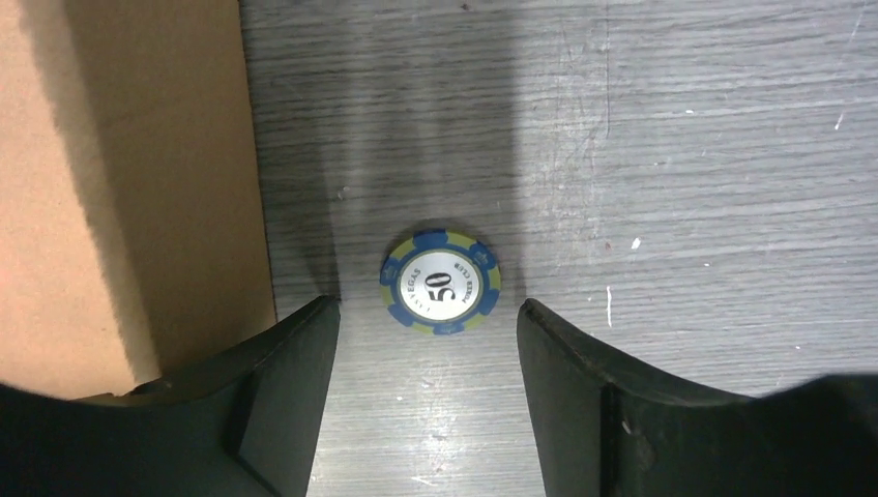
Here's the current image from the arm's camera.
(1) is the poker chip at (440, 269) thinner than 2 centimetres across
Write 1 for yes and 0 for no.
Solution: 0
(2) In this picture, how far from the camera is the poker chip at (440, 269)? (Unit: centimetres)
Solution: 14.4
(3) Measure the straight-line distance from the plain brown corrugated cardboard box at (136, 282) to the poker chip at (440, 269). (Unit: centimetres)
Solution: 8.4
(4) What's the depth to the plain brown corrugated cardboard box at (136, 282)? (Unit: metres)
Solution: 0.084
